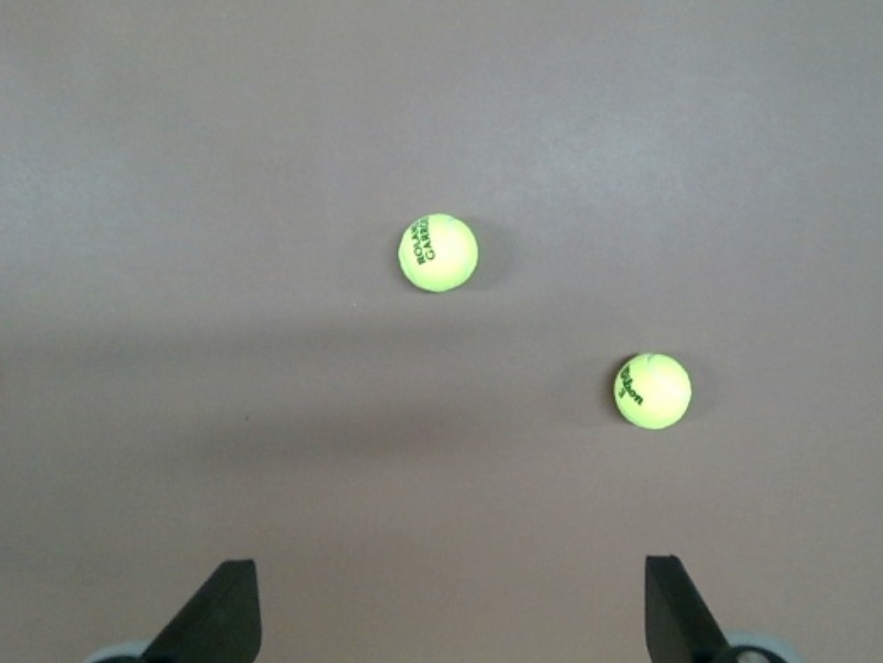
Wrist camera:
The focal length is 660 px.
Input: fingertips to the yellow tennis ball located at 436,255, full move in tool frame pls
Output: left 3.5 centimeters / up 7.7 centimeters / forward 39.8 centimeters
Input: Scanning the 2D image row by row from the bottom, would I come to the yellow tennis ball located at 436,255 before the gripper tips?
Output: no
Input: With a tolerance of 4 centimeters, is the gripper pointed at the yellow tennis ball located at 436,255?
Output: no
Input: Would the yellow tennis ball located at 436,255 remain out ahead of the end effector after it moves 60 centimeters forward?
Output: no
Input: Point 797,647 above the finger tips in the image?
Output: no
